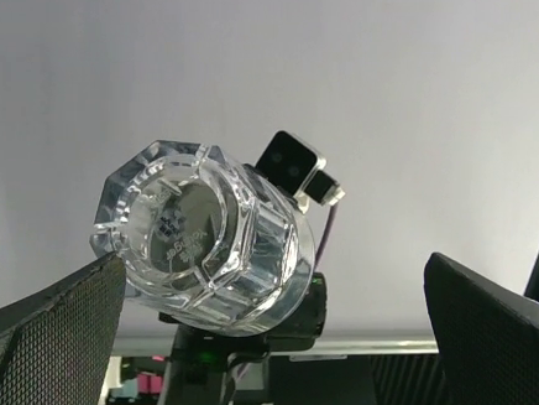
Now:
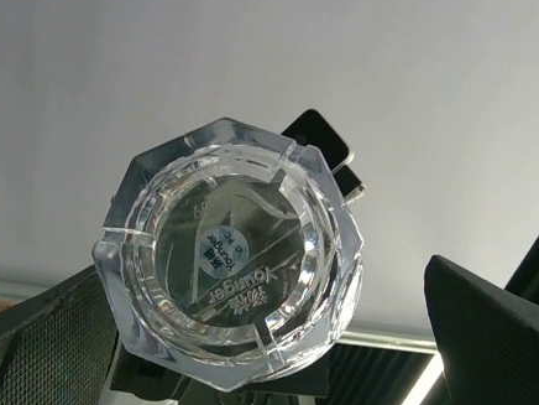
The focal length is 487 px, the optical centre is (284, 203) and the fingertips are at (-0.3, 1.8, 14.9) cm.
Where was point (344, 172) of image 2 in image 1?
[320, 177]
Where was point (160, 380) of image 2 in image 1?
[205, 387]
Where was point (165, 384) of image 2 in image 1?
[210, 391]
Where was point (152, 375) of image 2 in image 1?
[199, 382]
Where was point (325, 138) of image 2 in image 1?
[296, 151]
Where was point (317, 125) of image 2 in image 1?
[287, 142]
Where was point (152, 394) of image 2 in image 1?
out of view
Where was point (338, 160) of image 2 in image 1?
[309, 166]
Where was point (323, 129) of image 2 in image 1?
[292, 144]
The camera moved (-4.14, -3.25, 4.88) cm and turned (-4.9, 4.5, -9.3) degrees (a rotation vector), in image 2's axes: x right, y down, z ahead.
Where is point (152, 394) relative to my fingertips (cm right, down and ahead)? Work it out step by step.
Match in image 1: out of view, so can't triangulate
Depth by eye ≈ 36.3 cm
Right of the camera = (x - centre x) · depth / focal length = (152 - 284) · 36.3 / 487 = -9.8 cm
Down from the camera = (y - centre y) · depth / focal length = (394 - 203) · 36.3 / 487 = 14.2 cm
From the fingertips = (right, down, depth) - fingertips = (-9.8, 14.2, 36.3) - (-0.3, 1.8, 14.9) = (-9.5, 12.4, 21.4) cm
Between the fingers? no
